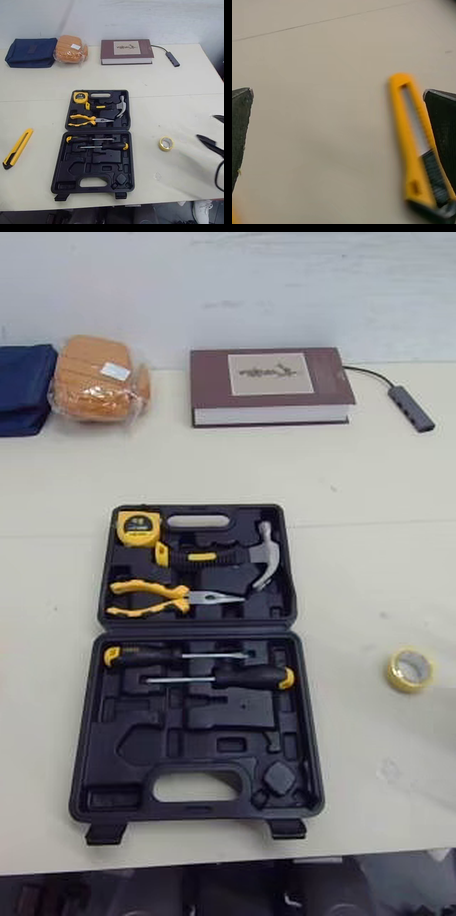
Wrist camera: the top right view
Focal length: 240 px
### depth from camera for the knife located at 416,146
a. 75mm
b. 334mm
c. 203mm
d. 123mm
c

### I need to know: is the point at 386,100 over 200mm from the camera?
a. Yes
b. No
a

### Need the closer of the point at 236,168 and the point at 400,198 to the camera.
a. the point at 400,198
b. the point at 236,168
b

